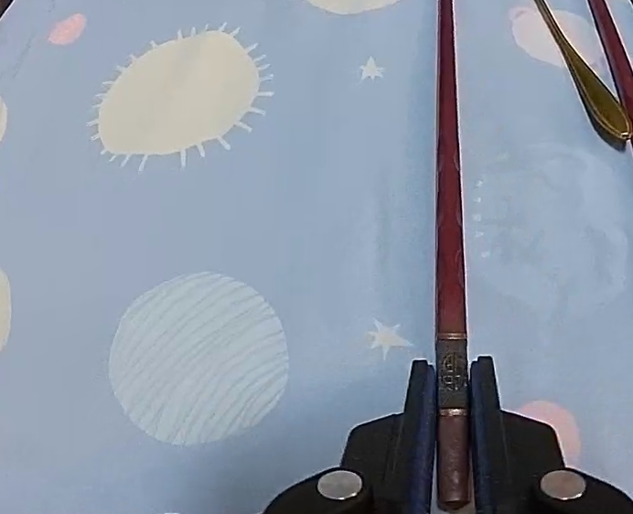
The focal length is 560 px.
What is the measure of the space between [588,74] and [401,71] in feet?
0.21

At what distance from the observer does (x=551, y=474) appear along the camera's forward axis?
0.07m

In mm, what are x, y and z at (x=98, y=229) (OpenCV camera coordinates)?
(-68, -8, 165)

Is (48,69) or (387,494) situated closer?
(387,494)

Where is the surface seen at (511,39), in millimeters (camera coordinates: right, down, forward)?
(67, -78, 180)

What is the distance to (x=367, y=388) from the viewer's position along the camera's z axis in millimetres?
128

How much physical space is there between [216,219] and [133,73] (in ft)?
0.27

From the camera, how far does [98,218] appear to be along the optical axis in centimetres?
16.7

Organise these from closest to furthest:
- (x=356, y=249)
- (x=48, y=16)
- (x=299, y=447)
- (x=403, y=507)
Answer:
(x=403, y=507)
(x=299, y=447)
(x=356, y=249)
(x=48, y=16)

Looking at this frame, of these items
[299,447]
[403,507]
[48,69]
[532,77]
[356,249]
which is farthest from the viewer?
[48,69]

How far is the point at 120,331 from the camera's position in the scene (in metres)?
0.15

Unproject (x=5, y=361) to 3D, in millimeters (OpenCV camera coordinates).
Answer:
(-94, 31, 147)

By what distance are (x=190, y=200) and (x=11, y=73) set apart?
13.5cm

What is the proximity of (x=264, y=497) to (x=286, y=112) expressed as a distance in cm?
11.5

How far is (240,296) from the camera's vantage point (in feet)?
0.48

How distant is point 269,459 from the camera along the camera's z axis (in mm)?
124

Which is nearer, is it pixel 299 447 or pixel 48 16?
pixel 299 447

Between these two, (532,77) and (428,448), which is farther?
(532,77)

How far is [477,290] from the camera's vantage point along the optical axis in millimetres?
136

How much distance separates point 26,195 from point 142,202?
51mm

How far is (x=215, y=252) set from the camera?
0.504ft

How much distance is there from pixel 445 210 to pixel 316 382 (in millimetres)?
56

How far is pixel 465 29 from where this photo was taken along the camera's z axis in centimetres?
18.6
